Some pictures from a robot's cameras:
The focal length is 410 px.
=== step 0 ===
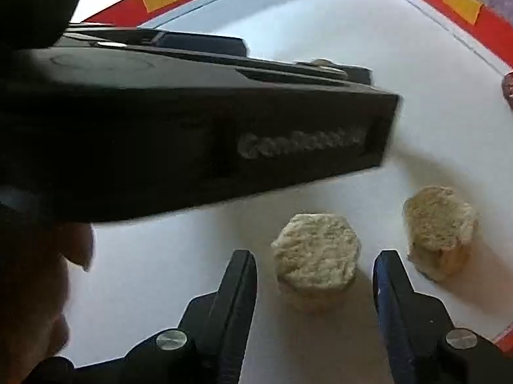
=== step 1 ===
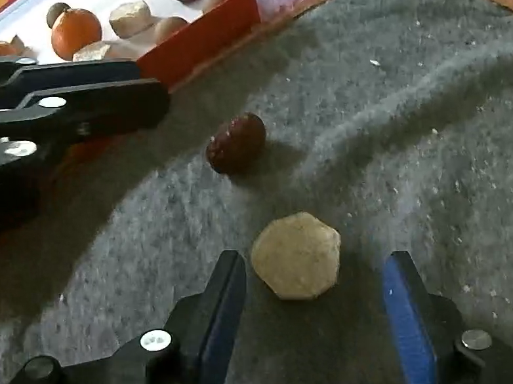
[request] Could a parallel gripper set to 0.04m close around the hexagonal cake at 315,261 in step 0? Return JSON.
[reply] {"value": true}
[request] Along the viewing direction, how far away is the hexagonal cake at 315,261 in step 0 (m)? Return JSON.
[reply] {"value_m": 0.115}
